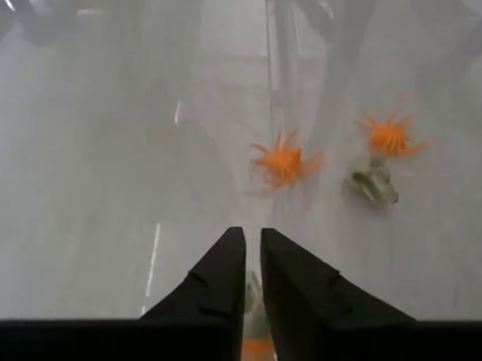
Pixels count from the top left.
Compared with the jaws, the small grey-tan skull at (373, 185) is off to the right.
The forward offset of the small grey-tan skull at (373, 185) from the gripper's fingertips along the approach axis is 44 millimeters.
